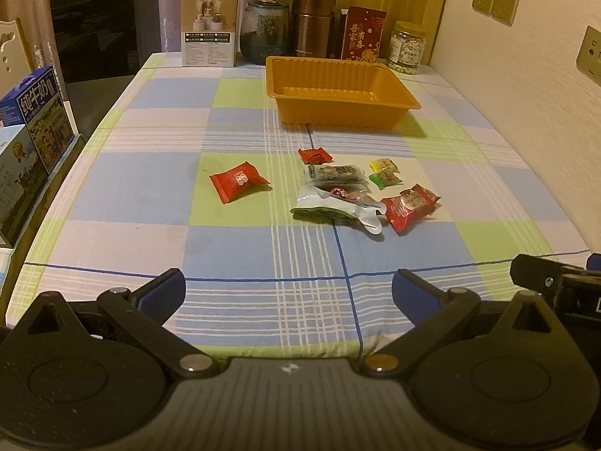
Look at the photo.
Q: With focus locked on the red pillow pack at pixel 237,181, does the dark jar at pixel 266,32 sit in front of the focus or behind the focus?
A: behind the focus
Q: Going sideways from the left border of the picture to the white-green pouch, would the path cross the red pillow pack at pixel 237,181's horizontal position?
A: yes
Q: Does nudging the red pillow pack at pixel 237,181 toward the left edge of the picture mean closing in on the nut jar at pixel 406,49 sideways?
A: no
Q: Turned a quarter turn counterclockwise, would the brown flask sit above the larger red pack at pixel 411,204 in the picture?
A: no
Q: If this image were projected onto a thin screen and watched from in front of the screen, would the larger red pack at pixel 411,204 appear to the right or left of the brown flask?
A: right
